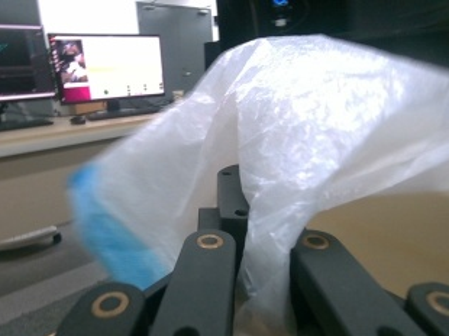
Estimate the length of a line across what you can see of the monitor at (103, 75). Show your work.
Real span ≈ 57.6 cm
Endpoints: (55, 75), (162, 75)
Span in pixels = 162 - 55 = 107 px
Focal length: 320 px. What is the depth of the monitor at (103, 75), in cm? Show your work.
Distance = focal length × real span / span in pixels = 320 × 57.6 / 107 = 172.3 cm
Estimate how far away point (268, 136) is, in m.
0.091
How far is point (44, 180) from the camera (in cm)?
130.7
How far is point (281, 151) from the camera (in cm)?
8.7
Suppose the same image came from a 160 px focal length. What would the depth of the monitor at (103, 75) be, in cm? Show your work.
Distance = focal length × real span / span in pixels = 160 × 57.6 / 107 = 86.1 cm
